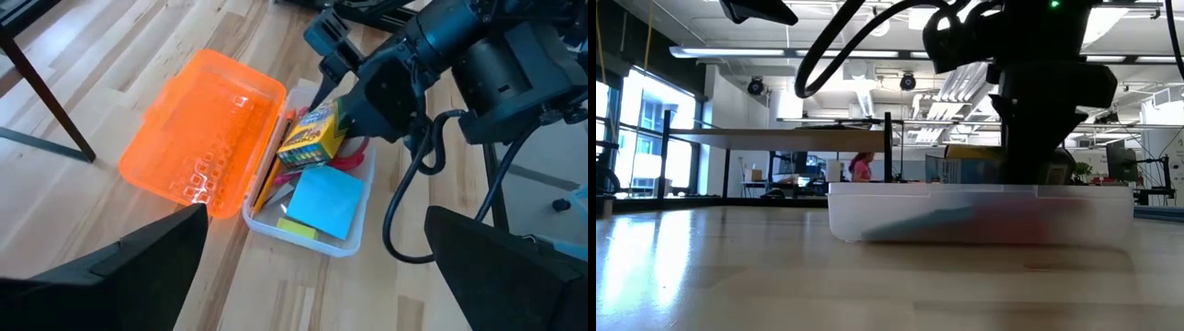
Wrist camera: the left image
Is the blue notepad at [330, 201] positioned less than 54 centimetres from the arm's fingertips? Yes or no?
yes
